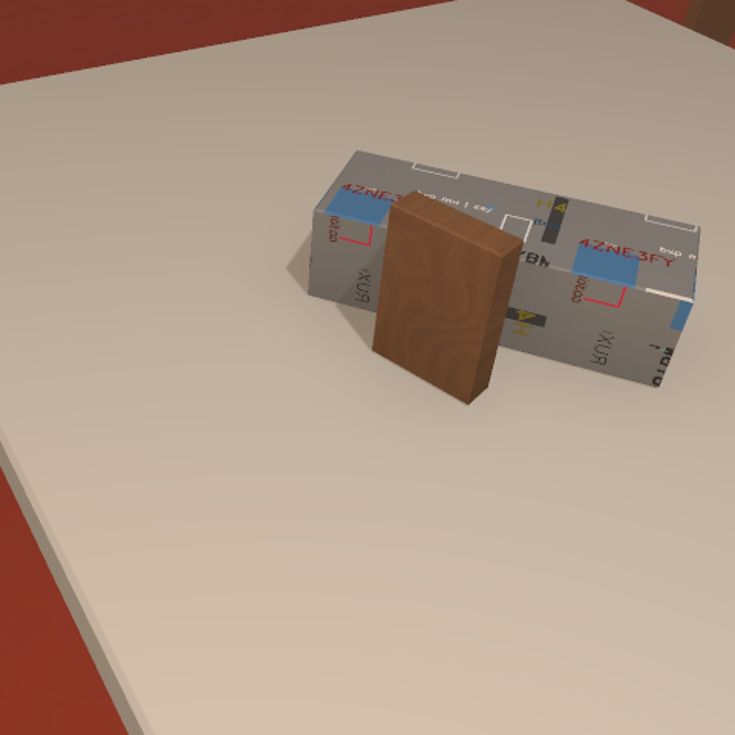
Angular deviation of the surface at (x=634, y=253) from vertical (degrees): 90 degrees
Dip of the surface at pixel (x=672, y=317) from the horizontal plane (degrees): 90 degrees
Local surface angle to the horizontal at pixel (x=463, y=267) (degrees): 90 degrees
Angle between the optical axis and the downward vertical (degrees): 49 degrees
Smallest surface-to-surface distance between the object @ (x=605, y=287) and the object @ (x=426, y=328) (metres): 0.011 m
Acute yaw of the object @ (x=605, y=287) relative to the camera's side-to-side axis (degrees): 18 degrees
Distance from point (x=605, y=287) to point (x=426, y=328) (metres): 0.065 m
